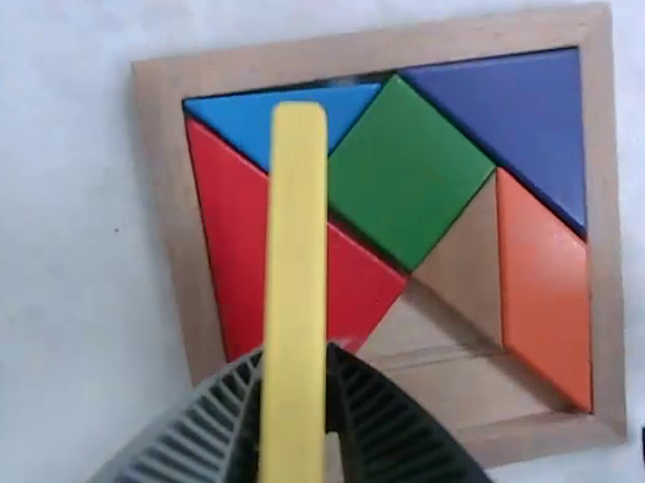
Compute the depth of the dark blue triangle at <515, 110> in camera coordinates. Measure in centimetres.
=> approx. 13 centimetres
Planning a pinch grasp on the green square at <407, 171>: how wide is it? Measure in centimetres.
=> approx. 3 centimetres
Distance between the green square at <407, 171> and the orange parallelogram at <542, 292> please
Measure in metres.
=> approx. 0.05 metres
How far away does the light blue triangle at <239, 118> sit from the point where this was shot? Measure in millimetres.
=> approx. 128 millimetres
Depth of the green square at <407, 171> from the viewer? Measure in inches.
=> approx. 5 inches
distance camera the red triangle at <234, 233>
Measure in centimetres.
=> approx. 13 centimetres
